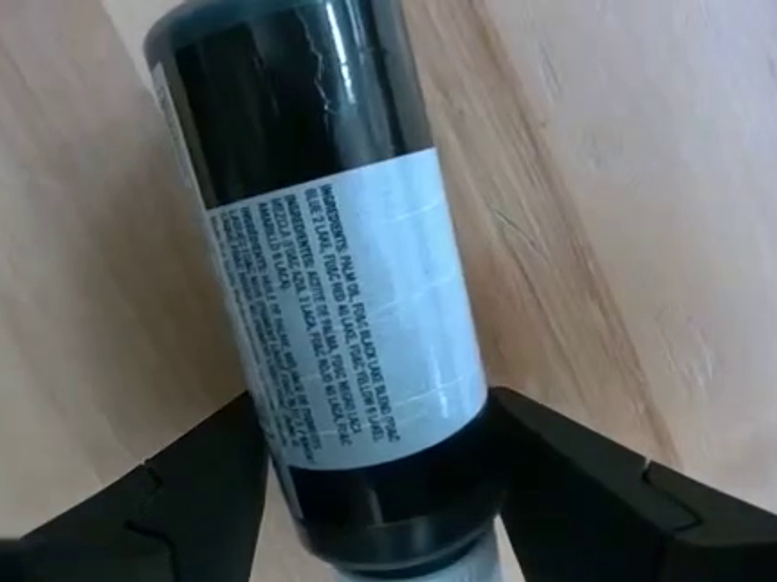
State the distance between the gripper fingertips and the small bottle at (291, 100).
0.061m
